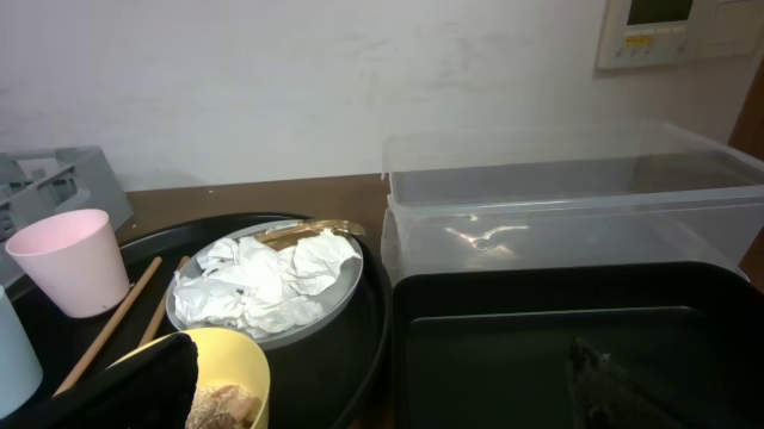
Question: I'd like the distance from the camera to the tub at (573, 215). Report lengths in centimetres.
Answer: 29.6 centimetres.

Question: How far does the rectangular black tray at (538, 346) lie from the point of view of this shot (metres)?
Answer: 0.300 metres.

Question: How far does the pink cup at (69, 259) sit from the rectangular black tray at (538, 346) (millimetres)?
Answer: 394 millimetres.

